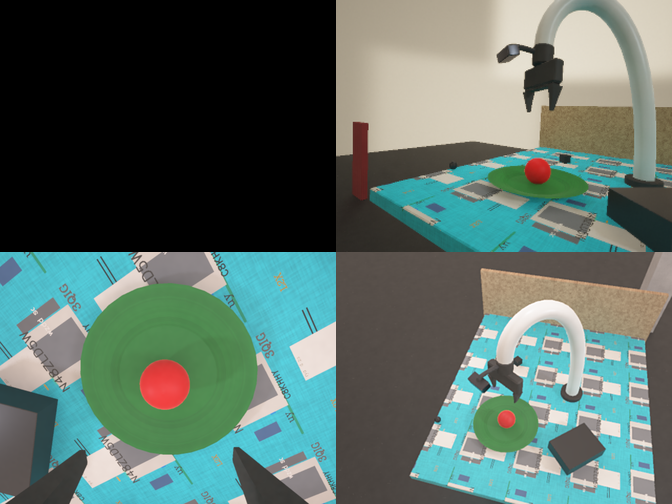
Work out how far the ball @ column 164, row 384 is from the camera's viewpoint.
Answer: 253 millimetres
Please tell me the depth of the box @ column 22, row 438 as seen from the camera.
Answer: 304 millimetres
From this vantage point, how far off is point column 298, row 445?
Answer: 341 millimetres
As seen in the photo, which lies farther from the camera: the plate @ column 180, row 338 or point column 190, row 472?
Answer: point column 190, row 472
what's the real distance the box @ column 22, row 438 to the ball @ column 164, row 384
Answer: 224 millimetres
